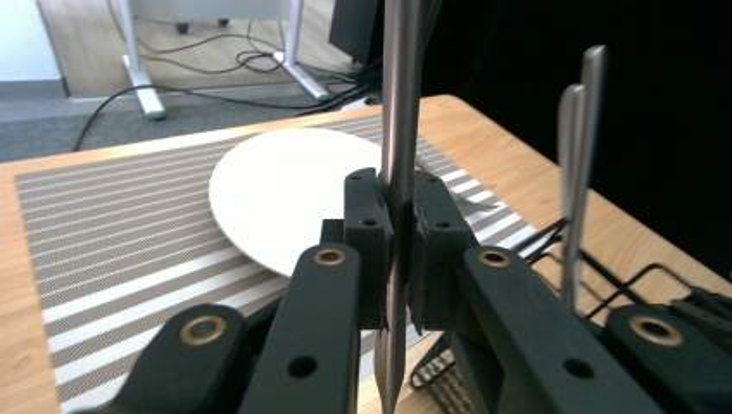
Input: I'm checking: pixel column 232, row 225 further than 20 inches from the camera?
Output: Nope
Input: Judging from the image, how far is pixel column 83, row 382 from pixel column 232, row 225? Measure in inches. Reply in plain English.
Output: Somewhere around 5.2 inches.
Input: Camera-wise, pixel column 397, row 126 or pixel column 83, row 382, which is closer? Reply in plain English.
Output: Pixel column 397, row 126, it seems.
